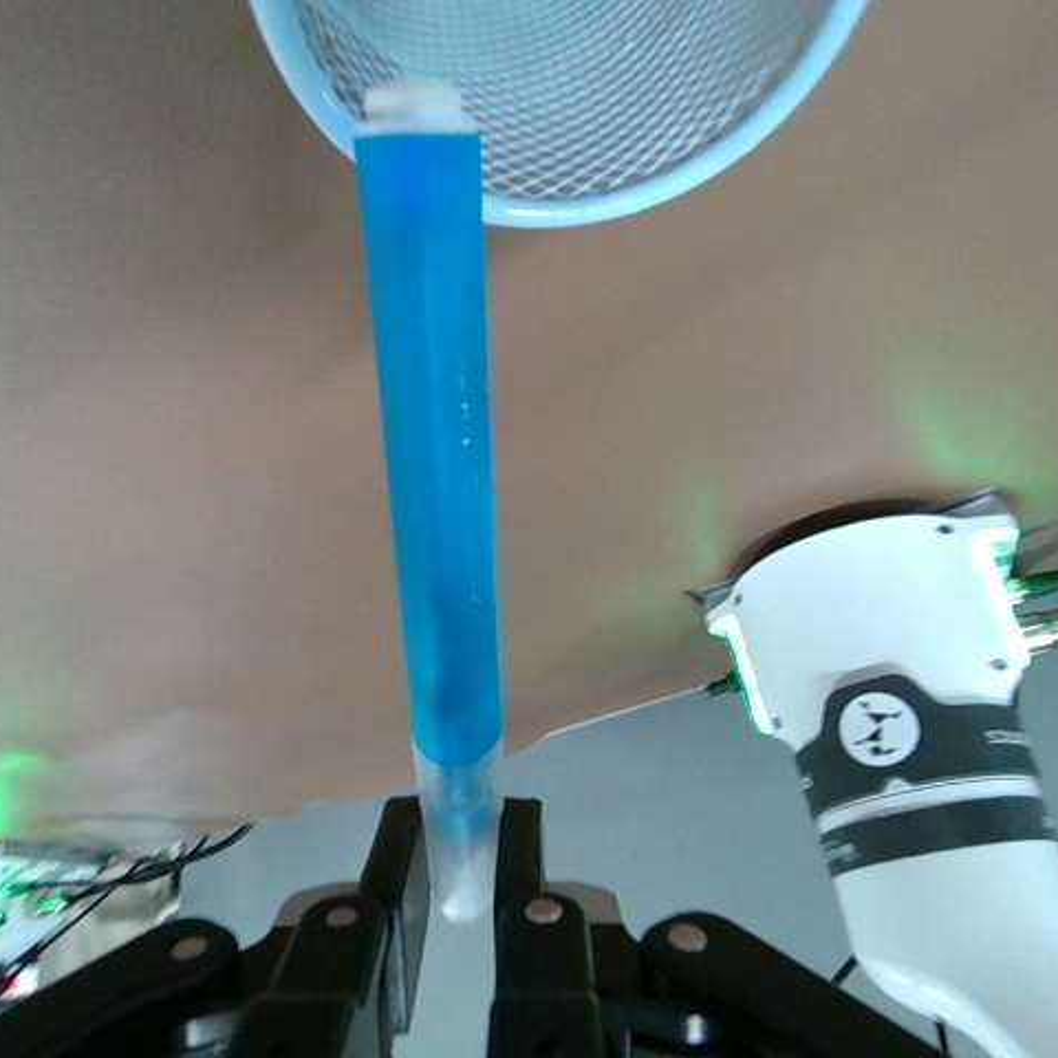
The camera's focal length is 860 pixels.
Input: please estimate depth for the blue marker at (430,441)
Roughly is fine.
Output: I'd estimate 10 cm.
